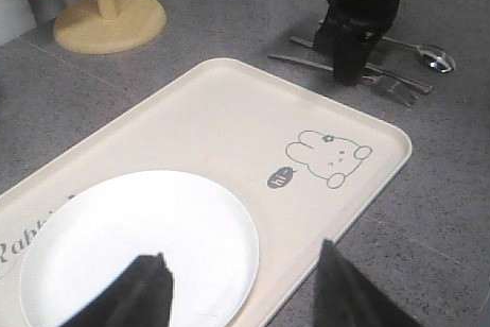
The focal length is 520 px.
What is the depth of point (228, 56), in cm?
63.7
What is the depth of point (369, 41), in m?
0.52
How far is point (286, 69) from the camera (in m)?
0.61
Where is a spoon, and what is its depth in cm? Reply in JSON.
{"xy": [431, 53], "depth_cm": 60.4}
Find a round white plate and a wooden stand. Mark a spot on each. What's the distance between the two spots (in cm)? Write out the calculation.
Round white plate: at (176, 214), depth ~ 45.1 cm
Wooden stand: at (112, 21), depth ~ 69.3 cm
Difference in the image plane ~ 26.3 cm
Depth difference = 69.3 - 45.1 = 24.2 cm
Total distance = sqrt(difference in the image plane**2 + depth difference**2) = sqrt(26.3**2 + 24.2**2) = 35.7 cm
